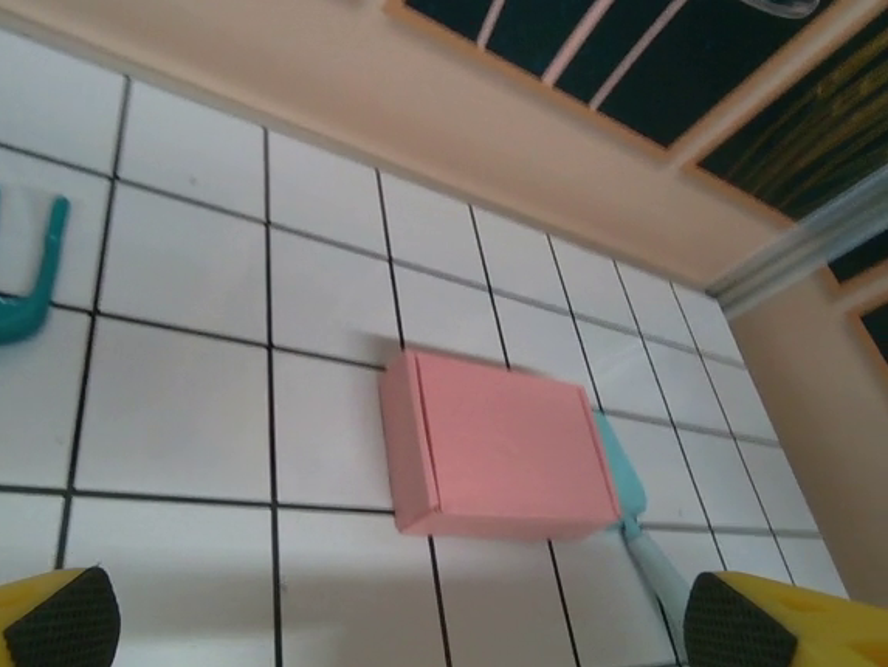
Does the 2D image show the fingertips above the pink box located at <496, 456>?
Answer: No.
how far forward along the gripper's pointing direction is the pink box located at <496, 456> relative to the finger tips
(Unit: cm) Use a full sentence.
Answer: Counting only the direction the gripper points, the pink box located at <496, 456> is ahead of the jaw tips by 24.4 cm.
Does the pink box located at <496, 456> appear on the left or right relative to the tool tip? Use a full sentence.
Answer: To bring the tool in line with the pink box located at <496, 456>, nudge it right.
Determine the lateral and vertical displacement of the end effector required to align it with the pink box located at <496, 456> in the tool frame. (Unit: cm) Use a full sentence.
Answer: To line the gripper up with the pink box located at <496, 456> in its own frame, it should move 6.1 cm right and 13.8 cm down.
